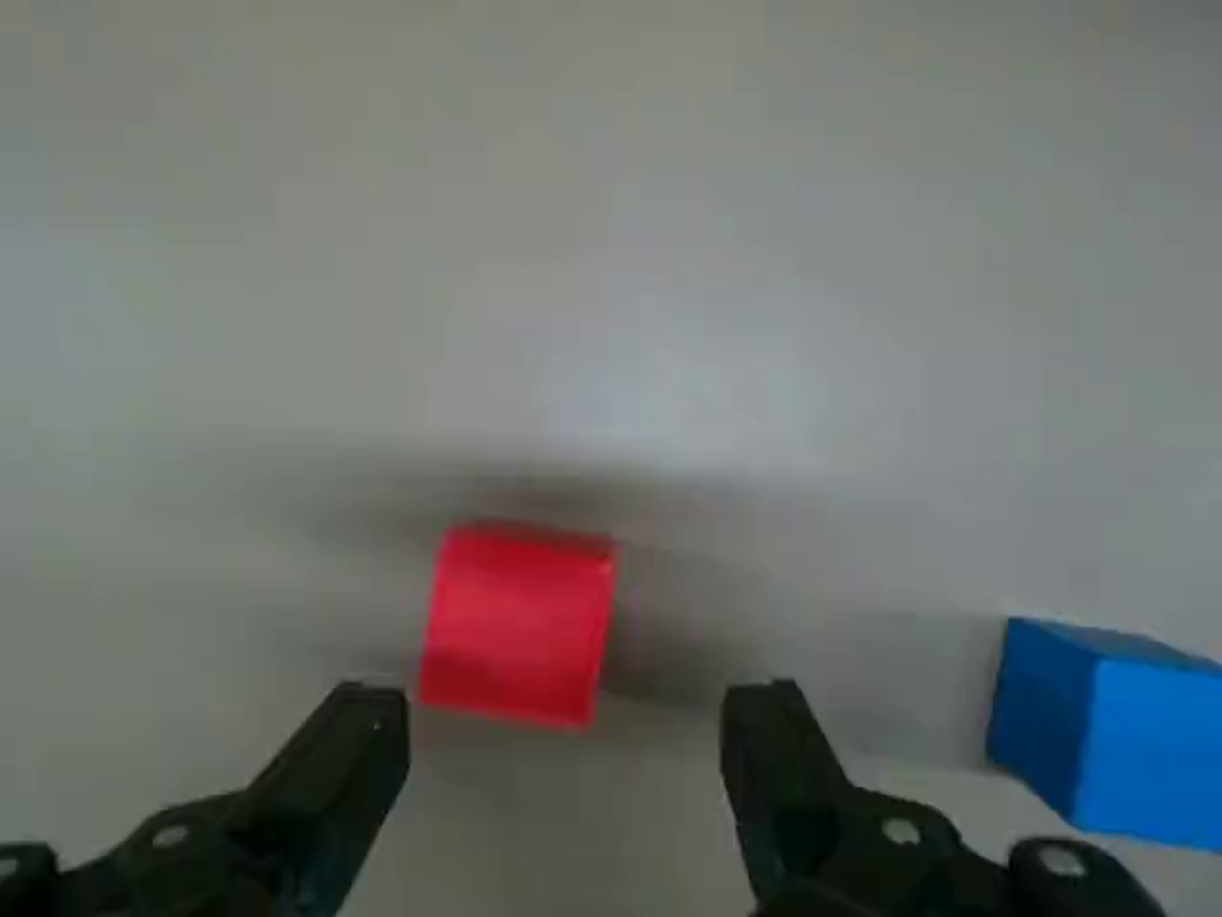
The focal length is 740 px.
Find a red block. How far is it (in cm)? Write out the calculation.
Location: (520, 612)
Endpoints: (430, 607), (604, 636)
Span in pixels = √((604 - 430)² + (636 - 607)²) = 176 px
Actual span ≈ 4.9 cm
Depth = focal length · actual span / span in pixels = 740 · 4.9 / 176 = 20.6 cm
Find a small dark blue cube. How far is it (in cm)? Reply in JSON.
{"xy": [1104, 715], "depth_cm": 20.2}
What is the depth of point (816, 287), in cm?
24.9
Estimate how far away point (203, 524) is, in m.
0.252
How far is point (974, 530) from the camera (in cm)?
25.0
